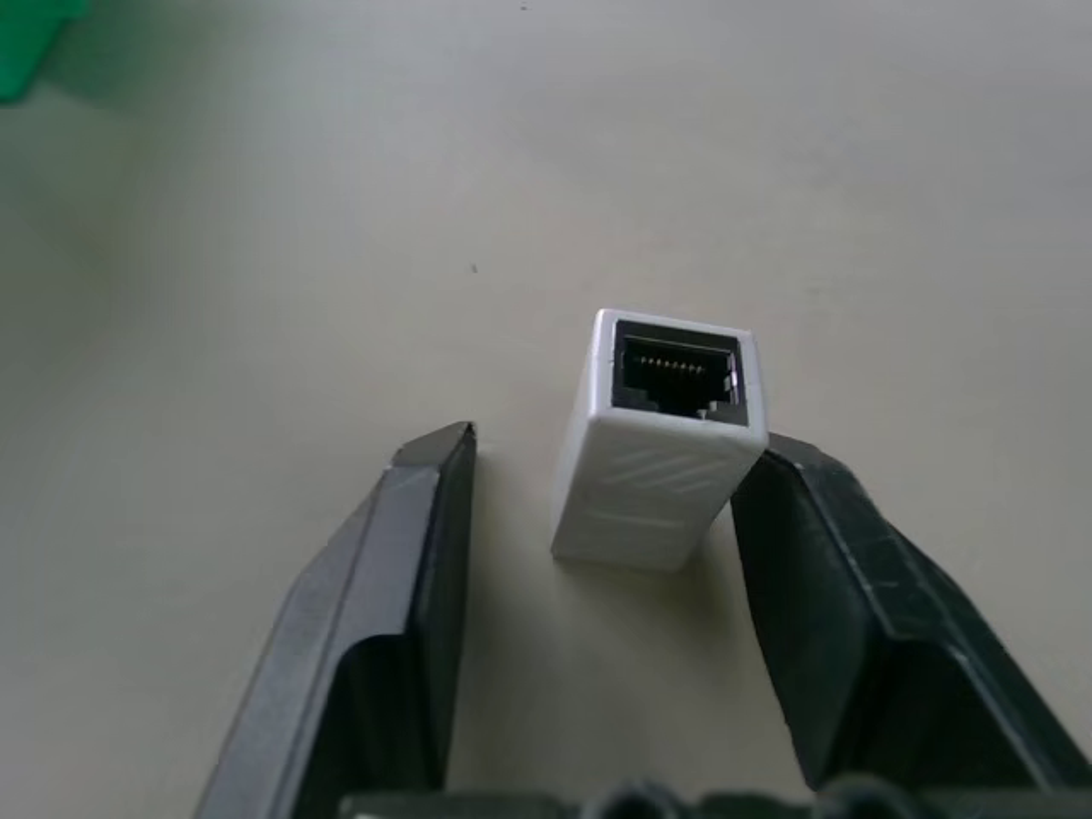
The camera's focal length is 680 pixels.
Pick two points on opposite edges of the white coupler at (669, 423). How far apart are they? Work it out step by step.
Actual size ≈ 3.6 cm
Edge pixels: (647, 568), (686, 321)
Size in pixels = sqrt((686 - 647)^2 + (568 - 321)^2) = 250 px
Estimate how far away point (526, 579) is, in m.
0.097
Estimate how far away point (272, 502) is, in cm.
9.6
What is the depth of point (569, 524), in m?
0.092
